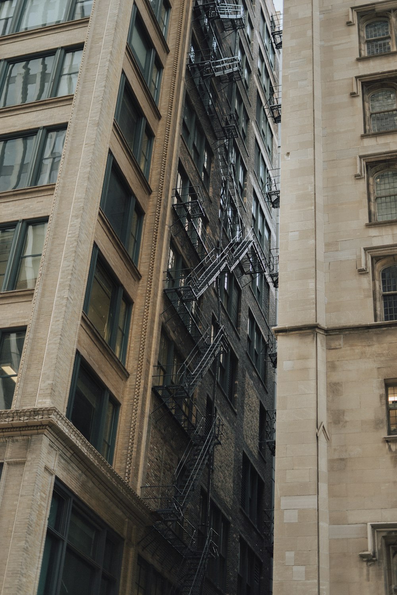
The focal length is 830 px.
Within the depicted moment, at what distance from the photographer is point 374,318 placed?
25484mm

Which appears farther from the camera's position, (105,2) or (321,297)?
(105,2)

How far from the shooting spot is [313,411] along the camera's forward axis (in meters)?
23.9

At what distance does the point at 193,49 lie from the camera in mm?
44562

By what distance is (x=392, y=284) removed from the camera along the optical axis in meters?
26.5

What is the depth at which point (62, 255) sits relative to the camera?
1064 inches

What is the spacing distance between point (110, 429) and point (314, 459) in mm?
9016

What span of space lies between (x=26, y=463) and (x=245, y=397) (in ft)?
88.4

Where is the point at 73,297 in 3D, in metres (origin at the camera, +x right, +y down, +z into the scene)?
(-3.98, 0.00, 26.44)

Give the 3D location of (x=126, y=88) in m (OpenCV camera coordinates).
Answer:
(-2.97, -8.68, 34.41)

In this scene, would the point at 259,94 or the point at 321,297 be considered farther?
the point at 259,94

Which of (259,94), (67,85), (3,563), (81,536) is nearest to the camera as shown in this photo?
(3,563)

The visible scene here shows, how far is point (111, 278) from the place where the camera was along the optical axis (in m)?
30.9

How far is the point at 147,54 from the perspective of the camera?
37844mm

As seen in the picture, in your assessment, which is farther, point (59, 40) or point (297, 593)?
point (59, 40)

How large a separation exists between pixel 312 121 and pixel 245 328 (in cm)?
2191

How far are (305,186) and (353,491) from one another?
35.9 feet

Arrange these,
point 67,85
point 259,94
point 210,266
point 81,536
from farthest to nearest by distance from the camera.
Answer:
point 259,94 > point 210,266 > point 67,85 > point 81,536

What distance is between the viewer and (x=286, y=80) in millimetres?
31719

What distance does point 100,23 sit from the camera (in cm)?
3341

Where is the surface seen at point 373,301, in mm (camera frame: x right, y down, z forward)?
(5485, 112, 25938)

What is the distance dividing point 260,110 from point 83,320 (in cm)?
3913

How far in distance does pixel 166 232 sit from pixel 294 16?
33.5ft
